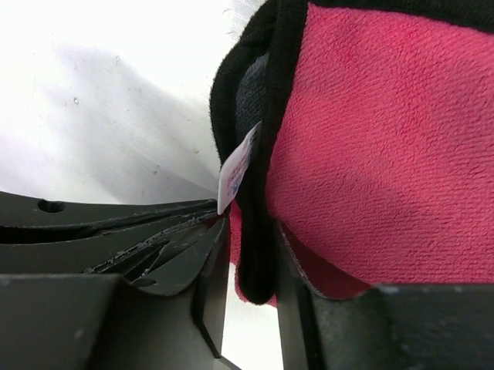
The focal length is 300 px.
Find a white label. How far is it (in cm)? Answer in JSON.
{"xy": [234, 169], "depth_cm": 12.6}
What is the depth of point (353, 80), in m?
0.109
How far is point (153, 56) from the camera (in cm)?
14.6
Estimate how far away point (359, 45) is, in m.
0.103
